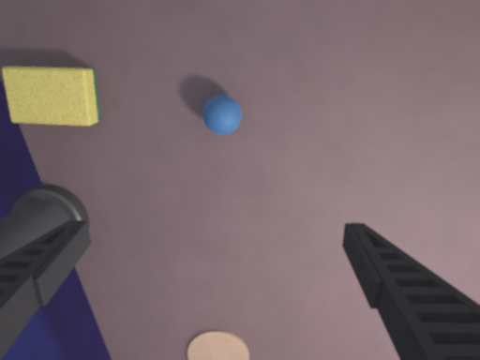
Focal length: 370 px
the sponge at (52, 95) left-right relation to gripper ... Left
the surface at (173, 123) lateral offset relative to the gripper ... 6.9 cm to the left
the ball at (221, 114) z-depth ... 36.4 cm
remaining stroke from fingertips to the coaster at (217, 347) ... 27.4 cm
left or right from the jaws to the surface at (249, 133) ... Right
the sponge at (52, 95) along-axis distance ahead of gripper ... 27.2 cm
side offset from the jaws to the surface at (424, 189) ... 20.9 cm to the right
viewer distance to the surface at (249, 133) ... 40.9 cm
